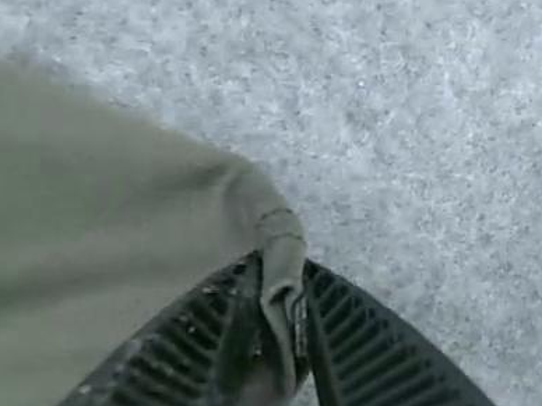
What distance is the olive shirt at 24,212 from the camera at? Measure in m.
Roughly 0.154 m from the viewpoint.

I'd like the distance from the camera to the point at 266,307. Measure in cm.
12.5 cm.

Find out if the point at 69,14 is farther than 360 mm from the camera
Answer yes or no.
No

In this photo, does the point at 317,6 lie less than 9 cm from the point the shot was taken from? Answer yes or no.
No

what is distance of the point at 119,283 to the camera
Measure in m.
Roughly 0.158 m from the viewpoint.

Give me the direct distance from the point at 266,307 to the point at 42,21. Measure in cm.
About 9.4 cm apart.

